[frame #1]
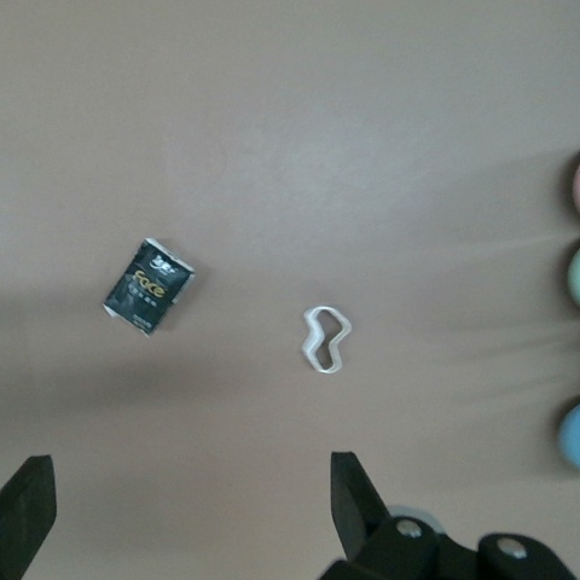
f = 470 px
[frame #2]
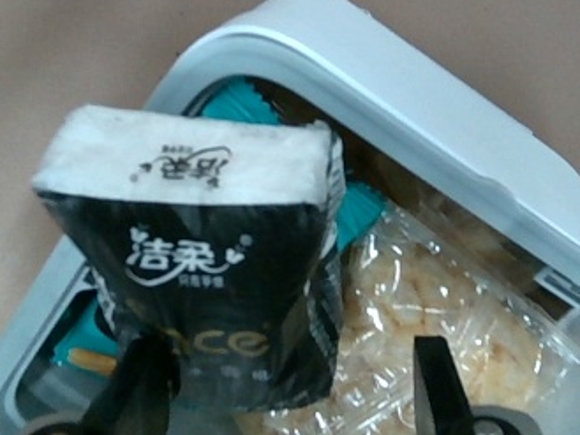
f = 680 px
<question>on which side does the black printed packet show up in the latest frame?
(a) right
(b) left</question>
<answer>(b)</answer>
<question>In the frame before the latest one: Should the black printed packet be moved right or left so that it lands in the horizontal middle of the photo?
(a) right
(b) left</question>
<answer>(a)</answer>
